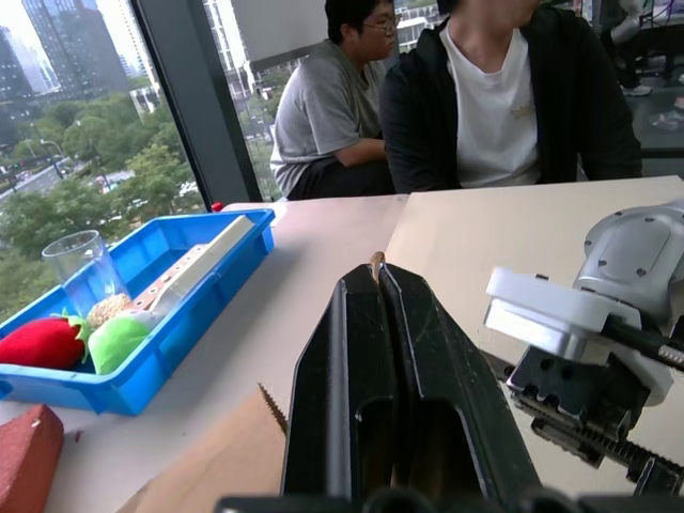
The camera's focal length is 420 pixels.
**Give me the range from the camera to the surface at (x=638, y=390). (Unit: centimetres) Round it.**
19 cm

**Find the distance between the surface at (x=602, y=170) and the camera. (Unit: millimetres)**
855 mm

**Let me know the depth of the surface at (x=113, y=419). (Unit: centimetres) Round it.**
40 cm

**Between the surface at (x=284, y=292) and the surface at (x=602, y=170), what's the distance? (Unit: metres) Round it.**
0.72 m

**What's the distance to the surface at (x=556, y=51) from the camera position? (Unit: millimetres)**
808 mm

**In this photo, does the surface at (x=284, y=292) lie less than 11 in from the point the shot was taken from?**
No

